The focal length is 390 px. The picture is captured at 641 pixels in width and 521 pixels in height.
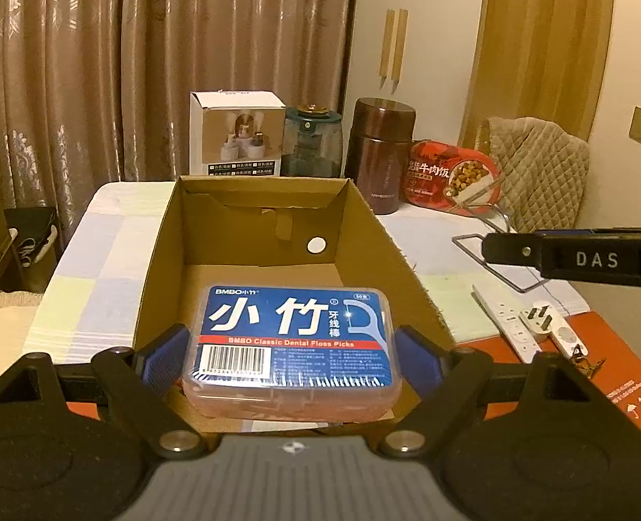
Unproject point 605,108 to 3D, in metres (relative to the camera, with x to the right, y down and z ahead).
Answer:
(0.844, -0.421, 0.830)

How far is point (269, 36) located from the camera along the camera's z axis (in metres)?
1.26

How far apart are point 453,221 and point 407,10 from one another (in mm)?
668

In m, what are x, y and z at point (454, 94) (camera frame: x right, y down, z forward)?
(0.317, -0.380, 0.800)

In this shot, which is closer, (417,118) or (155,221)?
(155,221)

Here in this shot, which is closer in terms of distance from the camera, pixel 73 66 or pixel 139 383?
pixel 139 383

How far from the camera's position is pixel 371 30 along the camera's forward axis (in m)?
1.15

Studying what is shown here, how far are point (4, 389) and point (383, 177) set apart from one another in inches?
25.44

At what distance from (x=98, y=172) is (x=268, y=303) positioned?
1583 mm

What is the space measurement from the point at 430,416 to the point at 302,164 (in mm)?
596

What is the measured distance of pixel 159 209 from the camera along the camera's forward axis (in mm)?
606

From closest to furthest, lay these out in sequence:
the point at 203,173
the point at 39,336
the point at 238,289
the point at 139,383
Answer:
the point at 139,383, the point at 238,289, the point at 39,336, the point at 203,173

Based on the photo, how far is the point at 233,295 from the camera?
6.10 inches

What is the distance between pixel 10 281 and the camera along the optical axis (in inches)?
38.63

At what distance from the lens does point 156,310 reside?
28.8 cm

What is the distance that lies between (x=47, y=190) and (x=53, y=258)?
1.111ft

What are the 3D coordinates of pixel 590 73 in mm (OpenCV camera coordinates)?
(771, -501, 787)

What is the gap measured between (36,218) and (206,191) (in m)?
1.32

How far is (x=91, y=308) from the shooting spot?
1.293ft

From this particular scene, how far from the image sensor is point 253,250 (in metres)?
0.50

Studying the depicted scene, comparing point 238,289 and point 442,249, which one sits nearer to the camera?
point 238,289

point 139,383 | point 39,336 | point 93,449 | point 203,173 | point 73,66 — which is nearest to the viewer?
point 93,449

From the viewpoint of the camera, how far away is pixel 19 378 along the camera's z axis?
0.227 feet
